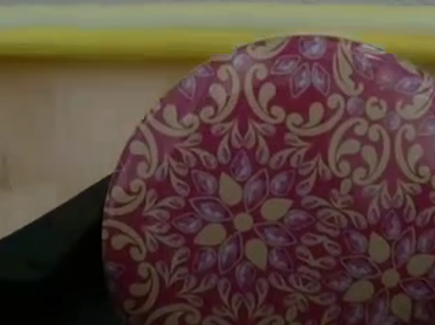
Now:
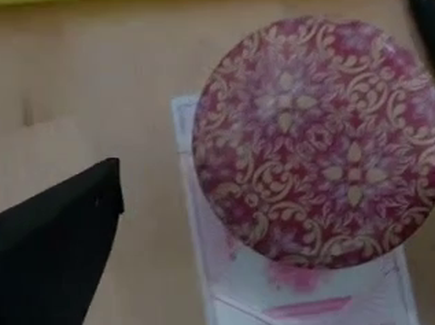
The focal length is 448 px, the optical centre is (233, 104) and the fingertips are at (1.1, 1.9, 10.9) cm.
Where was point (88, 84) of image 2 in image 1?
[70, 151]
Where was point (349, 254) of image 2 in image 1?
out of view
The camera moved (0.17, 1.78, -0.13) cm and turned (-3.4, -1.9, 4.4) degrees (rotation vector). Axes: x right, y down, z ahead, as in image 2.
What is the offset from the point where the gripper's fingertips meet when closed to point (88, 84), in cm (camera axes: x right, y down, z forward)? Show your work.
Same point in image 1: (70, 151)
Lens distortion: small
Corrected for the turn = (70, 151) rotated by (3.4, 1.9, -4.4) degrees = (90, 135)
Disparity in y = 135 - 84 = 51 px
Pixels from centre = 135 - 104 = 31 px
Depth = (focal length * move down - pixels from centre * move ahead) / disparity = (448 * 1.78 - 31 * (-0.13)) / 51 = (797.44 - (-4.03)) / 51 = 801.47 / 51 = 15.7 cm
Right of the camera = (x - centre x) * depth / focal length = (88 - 233) * 15.7 / 448 = -5.1 cm
Down from the camera = (y - centre y) * depth / focal length = (84 - 104) * 15.7 / 448 = -0.7 cm
From the fingertips = (right, down, depth) - fingertips = (-5.1, -0.7, 15.7) - (1.1, 1.9, 10.9) = (-6.2, -2.6, 4.8) cm
Between the fingers? no
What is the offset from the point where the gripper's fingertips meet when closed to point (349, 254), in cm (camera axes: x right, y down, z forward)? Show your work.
Same point in image 1: out of view, so can't triangulate
Depth by eye ≈ 9.3 cm
Right of the camera = (x - centre x) * depth / focal length = (349 - 233) * 9.3 / 448 = 2.4 cm
Down from the camera = (y - centre y) * depth / focal length = (254 - 104) * 9.3 / 448 = 3.1 cm
From the fingertips = (right, down, depth) - fingertips = (2.4, 3.1, 9.3) - (1.1, 1.9, 10.9) = (1.3, 1.2, -1.6) cm
Between the fingers? yes
